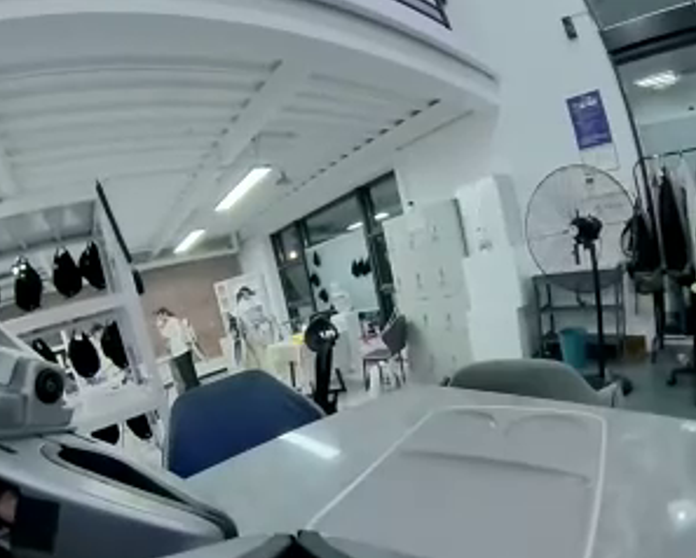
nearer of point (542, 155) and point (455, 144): point (542, 155)
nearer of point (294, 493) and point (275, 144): point (294, 493)
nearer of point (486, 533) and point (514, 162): point (486, 533)
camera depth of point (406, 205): 4.24 metres
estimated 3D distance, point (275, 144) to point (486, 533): 4.00 metres
